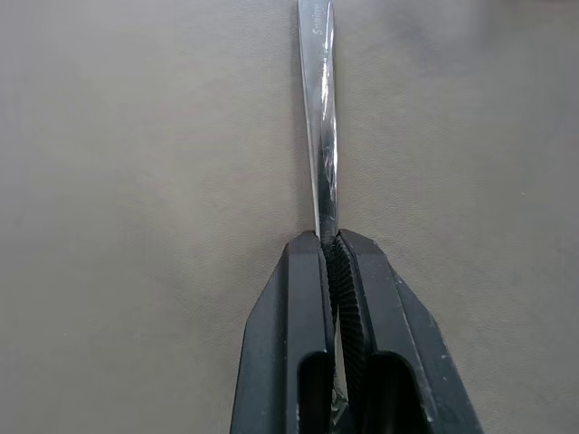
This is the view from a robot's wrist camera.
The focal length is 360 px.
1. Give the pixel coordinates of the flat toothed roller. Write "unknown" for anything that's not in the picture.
unknown
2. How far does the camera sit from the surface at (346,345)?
about 7.4 centimeters
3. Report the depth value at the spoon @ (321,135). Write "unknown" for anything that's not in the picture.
about 10.8 centimeters
